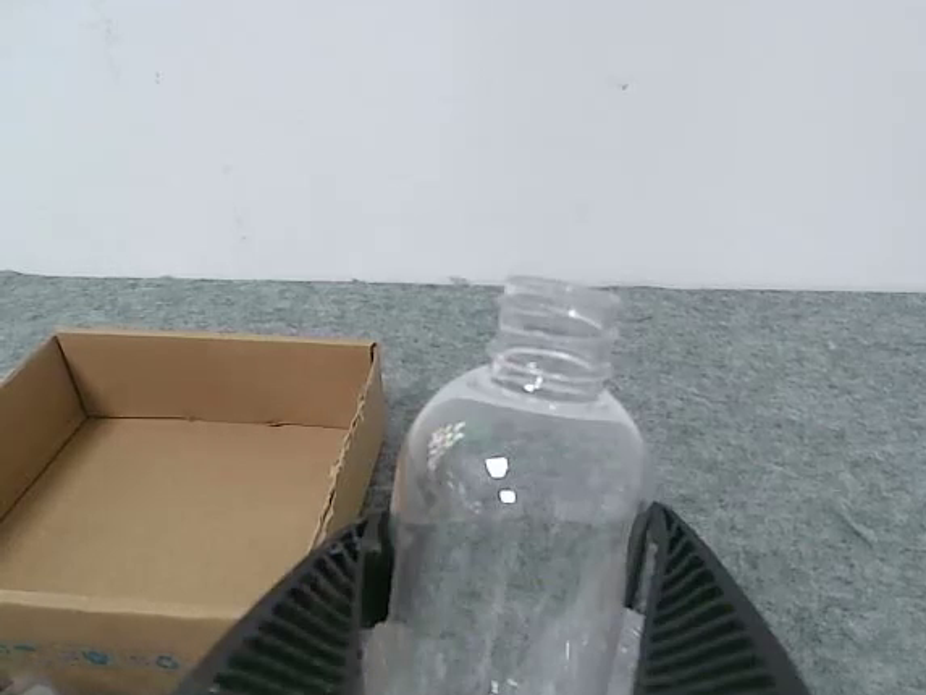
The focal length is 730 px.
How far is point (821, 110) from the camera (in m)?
0.44
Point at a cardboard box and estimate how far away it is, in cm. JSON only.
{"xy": [178, 466], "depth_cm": 35.2}
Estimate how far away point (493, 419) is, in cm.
12.8
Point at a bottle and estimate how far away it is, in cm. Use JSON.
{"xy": [514, 498], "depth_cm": 12.3}
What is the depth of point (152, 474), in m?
0.35
